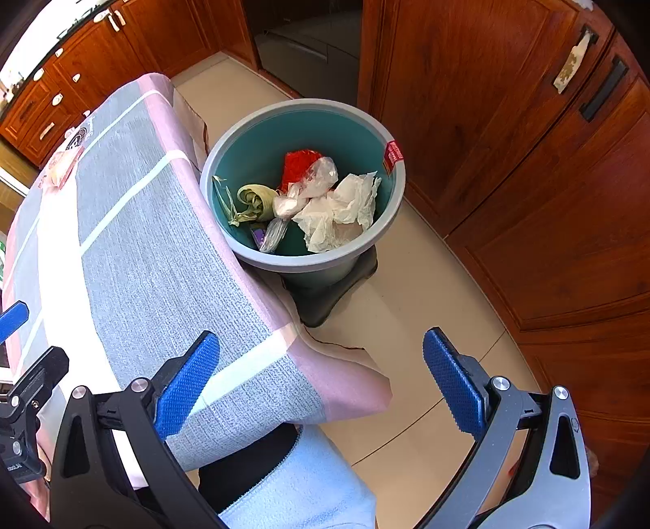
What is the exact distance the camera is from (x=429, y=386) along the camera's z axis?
56.7 centimetres

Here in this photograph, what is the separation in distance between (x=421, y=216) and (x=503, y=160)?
40.4cm

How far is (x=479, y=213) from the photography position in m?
0.416

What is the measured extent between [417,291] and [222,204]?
1.778 feet

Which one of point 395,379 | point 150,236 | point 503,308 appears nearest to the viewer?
point 150,236

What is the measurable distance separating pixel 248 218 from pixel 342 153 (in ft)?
0.541

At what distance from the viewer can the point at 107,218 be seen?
19.0 cm

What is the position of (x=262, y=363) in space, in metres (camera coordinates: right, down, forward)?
(-0.038, 0.065, 0.148)

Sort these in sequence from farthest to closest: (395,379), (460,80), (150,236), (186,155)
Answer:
(395,379)
(460,80)
(186,155)
(150,236)

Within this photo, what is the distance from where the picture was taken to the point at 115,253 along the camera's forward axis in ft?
0.584

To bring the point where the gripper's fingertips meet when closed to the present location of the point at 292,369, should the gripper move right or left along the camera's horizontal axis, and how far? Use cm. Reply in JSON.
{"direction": "left", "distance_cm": 2.0}

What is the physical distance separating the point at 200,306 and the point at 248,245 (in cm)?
16.5

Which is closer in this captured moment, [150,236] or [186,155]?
[150,236]

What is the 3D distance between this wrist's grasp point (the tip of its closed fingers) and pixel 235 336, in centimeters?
6.4

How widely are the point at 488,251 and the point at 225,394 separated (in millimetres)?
537

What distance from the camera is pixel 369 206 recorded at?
11.33 inches

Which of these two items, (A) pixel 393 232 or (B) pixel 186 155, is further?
(A) pixel 393 232

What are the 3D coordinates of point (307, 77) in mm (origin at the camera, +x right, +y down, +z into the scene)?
(-42, -552, 598)

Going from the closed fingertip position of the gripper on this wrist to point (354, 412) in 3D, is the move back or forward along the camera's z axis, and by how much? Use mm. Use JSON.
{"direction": "forward", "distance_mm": 63}

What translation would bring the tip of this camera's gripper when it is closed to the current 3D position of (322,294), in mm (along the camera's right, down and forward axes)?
(2, 35, 435)

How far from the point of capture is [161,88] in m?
0.298

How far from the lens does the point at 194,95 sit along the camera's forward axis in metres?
0.907

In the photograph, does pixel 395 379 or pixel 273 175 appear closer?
pixel 273 175

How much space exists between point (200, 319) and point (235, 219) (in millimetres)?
160

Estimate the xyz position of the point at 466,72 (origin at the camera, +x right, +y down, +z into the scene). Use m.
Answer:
(0.209, -0.274, 0.236)

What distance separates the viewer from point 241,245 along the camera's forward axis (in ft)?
0.739

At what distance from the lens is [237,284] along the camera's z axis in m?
0.164
